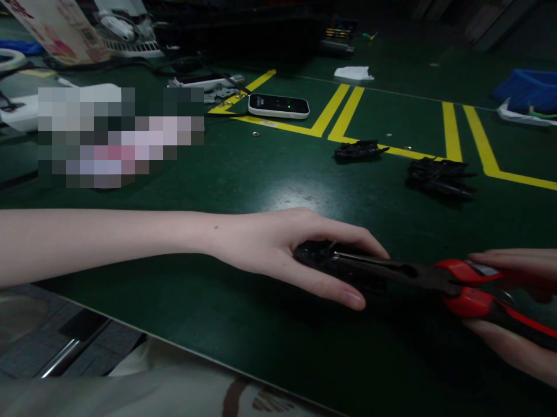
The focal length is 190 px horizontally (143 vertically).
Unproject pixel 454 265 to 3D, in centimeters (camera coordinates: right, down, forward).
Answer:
(10.6, 4.6, 11.5)

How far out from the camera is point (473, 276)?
0.111 meters

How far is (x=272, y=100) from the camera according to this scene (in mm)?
303

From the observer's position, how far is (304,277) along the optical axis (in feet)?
0.368

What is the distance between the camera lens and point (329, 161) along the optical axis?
25.3 cm

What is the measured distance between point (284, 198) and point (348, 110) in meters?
0.288

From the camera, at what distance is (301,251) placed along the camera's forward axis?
123mm

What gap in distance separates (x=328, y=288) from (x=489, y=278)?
0.095 m

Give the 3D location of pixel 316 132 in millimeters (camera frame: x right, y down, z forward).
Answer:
(60, -156, 290)

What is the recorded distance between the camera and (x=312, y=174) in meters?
0.234

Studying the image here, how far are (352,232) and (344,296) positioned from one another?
0.163 ft

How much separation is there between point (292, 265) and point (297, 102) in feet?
1.138

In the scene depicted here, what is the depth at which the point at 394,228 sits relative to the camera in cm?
19.2

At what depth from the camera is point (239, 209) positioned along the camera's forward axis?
194 mm

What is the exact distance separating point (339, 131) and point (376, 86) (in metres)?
0.275

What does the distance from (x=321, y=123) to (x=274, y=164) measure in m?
0.151

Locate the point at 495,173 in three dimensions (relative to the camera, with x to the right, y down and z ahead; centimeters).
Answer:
(29.4, -6.3, 25.9)

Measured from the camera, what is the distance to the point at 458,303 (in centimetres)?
10.4
